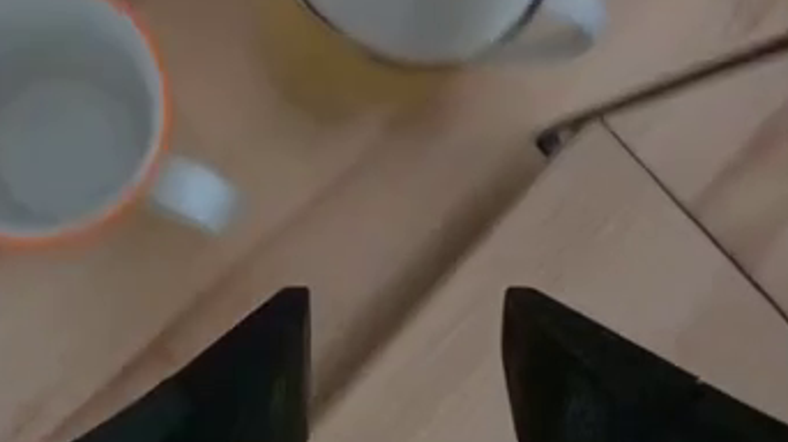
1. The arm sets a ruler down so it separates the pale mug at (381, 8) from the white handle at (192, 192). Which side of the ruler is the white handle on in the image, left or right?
left
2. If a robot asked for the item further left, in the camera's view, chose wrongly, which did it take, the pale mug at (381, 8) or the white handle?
the pale mug
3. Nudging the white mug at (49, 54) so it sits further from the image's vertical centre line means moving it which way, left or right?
left
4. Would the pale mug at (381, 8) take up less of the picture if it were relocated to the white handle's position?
no
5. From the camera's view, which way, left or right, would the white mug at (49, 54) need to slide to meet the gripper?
right
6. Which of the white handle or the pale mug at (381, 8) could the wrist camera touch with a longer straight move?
the pale mug
